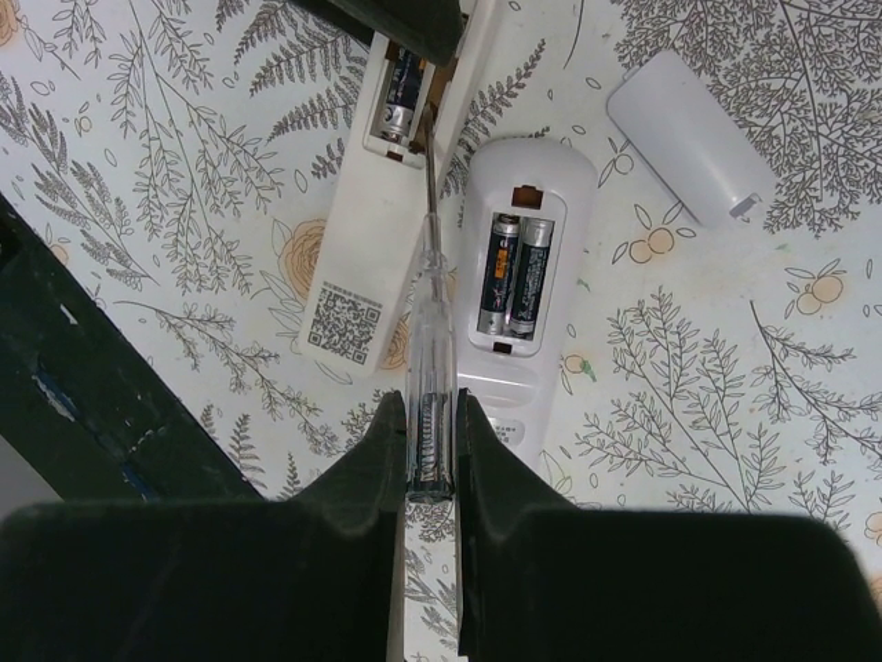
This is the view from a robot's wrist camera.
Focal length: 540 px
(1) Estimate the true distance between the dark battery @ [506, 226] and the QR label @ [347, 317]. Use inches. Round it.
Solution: That's roughly 3 inches.
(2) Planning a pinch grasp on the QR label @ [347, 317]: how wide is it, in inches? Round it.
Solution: It measures about 1 inch.
